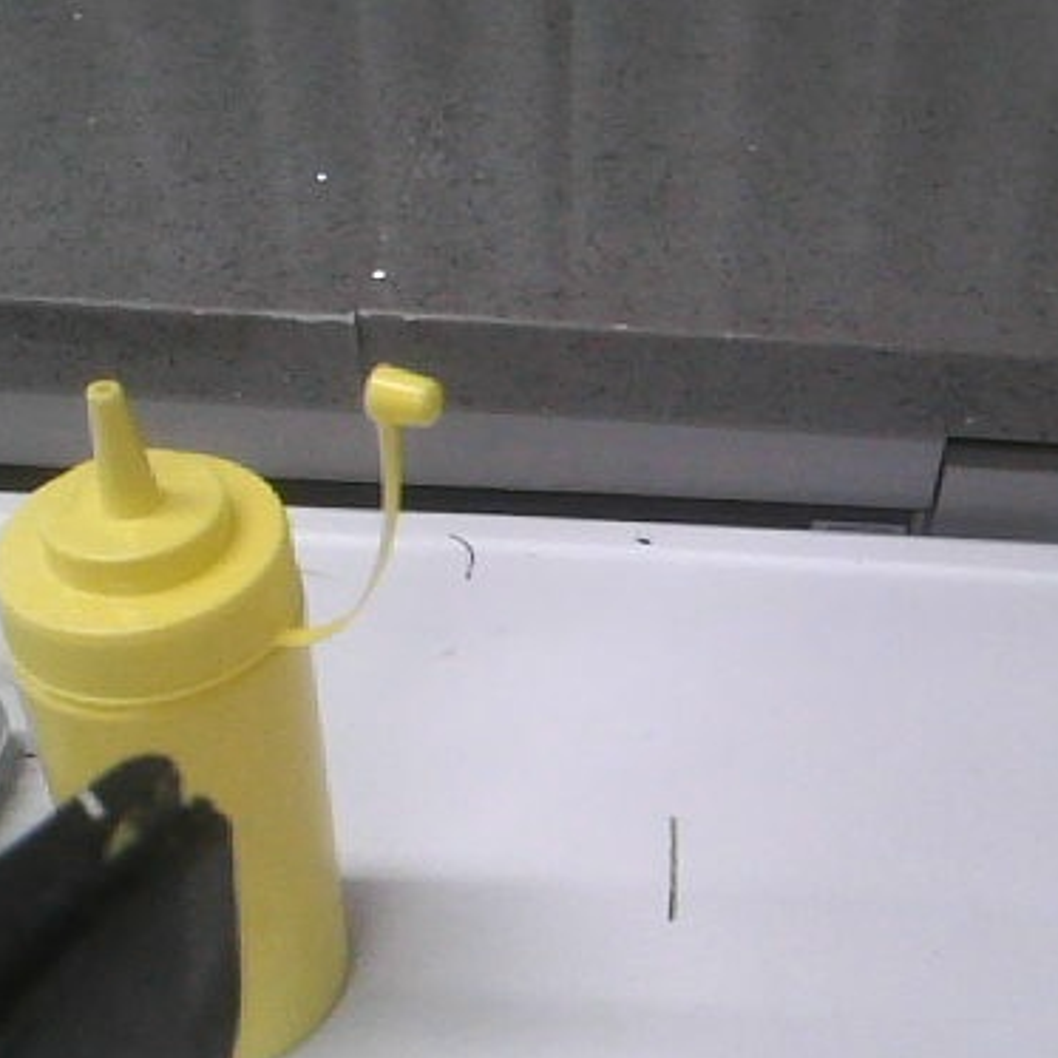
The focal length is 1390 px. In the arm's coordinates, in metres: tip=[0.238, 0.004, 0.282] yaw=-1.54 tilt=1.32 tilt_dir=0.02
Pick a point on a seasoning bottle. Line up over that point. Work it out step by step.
Seasoning bottle: at (177, 710)
Spot straight below the gripper: below the image
Offset right in the image ≈ -0.098 m
Offset up in the image ≈ 0.129 m
Image right, in the arm's axes = (cos(yaw), sin(yaw)) = (cos(-1.54), sin(-1.54)) = (0.031, -1.000)
Image up, in the arm's axes = (-sin(yaw), cos(yaw)) = (1.000, 0.031)
Move = offset right · image right + offset up · image up = -0.098 · (0.031, -1.000) + 0.129 · (1.000, 0.031) = (0.126, 0.102) m
Goal = tip + move = (0.238, 0.004) + (0.126, 0.102) = (0.364, 0.106) m
Distance to move = √(0.126² + 0.102²) = 0.162 m
Lined up before the move (within 0.02 m)? 0.162 ≥ 0.02, so no
